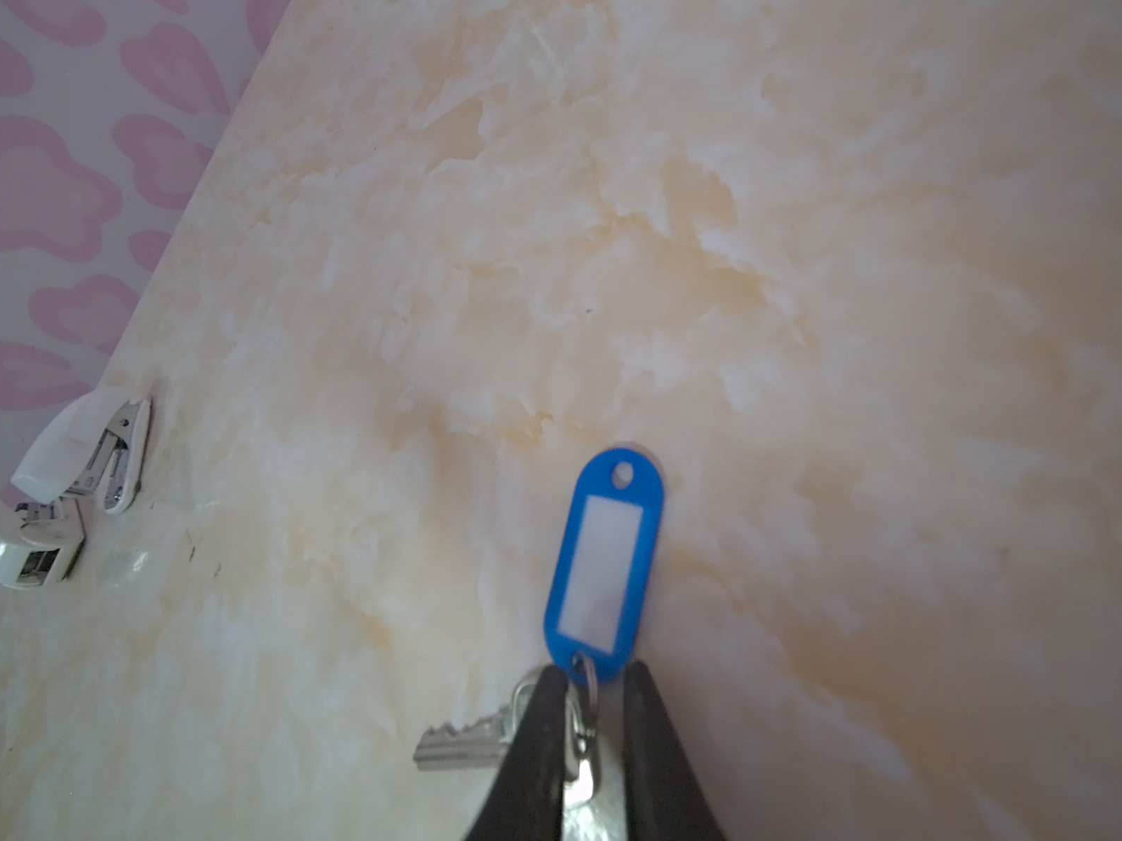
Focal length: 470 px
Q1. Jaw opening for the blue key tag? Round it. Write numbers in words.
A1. Two centimetres

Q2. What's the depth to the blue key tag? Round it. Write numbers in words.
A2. Ten centimetres

